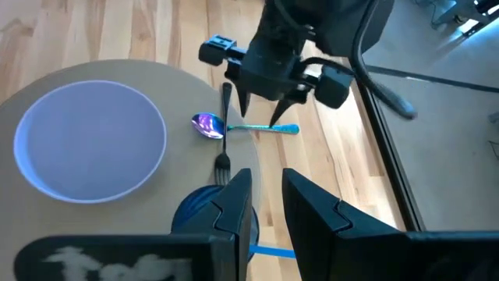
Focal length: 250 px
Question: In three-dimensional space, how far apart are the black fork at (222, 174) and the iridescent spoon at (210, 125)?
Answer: 78 mm

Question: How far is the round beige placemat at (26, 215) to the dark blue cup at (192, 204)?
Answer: 209 mm

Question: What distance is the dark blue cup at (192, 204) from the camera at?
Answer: 247 mm

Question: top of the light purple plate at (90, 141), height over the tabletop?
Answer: 75 mm

